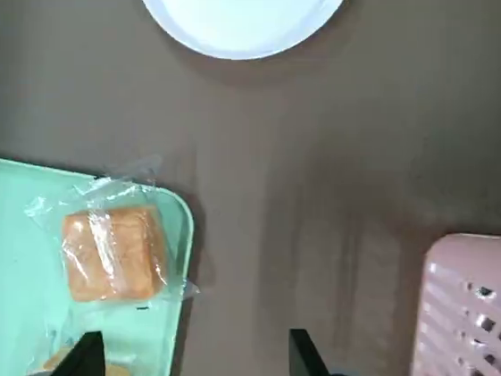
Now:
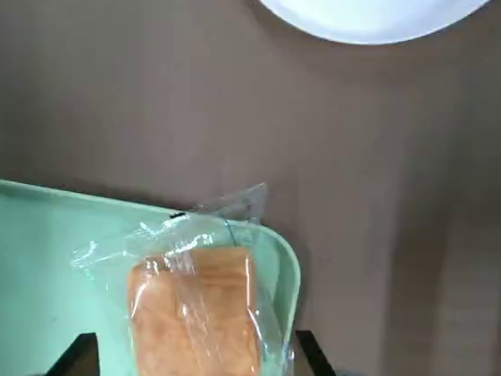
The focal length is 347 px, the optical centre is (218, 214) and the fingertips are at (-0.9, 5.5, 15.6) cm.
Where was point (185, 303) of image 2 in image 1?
[100, 238]
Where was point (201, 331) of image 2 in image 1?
[112, 260]
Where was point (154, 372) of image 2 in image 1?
[81, 291]
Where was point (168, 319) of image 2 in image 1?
[90, 252]
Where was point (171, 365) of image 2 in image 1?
[92, 285]
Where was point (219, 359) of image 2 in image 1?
[124, 279]
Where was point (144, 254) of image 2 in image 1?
[74, 207]
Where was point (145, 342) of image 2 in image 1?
[74, 269]
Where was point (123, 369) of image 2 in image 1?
[66, 299]
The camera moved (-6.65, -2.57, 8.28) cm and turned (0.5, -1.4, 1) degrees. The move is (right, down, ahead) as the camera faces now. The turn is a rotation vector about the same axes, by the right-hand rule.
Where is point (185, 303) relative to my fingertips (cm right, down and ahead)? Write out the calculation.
Match in image 1: (100, 238)
Lens distortion: small
With the camera's turn undone = (100, 238) rotated by (-0.5, 1.4, -1) degrees = (110, 243)
Shift in x = 110 - 185 = -75 px
Pixels from centre = 110 - 218 = -108 px
Depth = (focal length * move right - pixels from centre * move ahead) / shift = (347 * (-6.65) - (-108) * 8.28) / (-75) = (-2307.55 - (-894.24)) / (-75) = -1413.31 / (-75) = 18.8 cm
Right of the camera = (x - centre x) * depth / focal length = (185 - 218) * 18.8 / 347 = -1.8 cm
Down from the camera = (y - centre y) * depth / focal length = (303 - 214) * 18.8 / 347 = 4.8 cm
Offset = (right, down, depth) - fingertips = (-1.8, 4.8, 18.8) - (-0.9, 5.5, 15.6) = (-0.9, -0.7, 3.2) cm
Between the fingers? no
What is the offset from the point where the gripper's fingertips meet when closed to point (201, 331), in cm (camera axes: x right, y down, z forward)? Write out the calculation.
Match in image 1: (112, 260)
Lens distortion: small
With the camera's turn undone = (112, 260) rotated by (-0.5, 1.4, -1) degrees = (122, 265)
Shift in x = 122 - 201 = -79 px
Pixels from centre = 122 - 218 = -96 px
Depth = (focal length * move right - pixels from centre * move ahead) / shift = (347 * (-6.65) - (-96) * 8.28) / (-79) = (-2307.55 - (-794.88)) / (-79) = -1512.67 / (-79) = 19.1 cm
Right of the camera = (x - centre x) * depth / focal length = (201 - 218) * 19.1 / 347 = -0.9 cm
Down from the camera = (y - centre y) * depth / focal length = (331 - 214) * 19.1 / 347 = 6.4 cm
Offset = (right, down, depth) - fingertips = (-0.9, 6.4, 19.1) - (-0.9, 5.5, 15.6) = (0.0, 0.9, 3.5) cm
Between the fingers? no
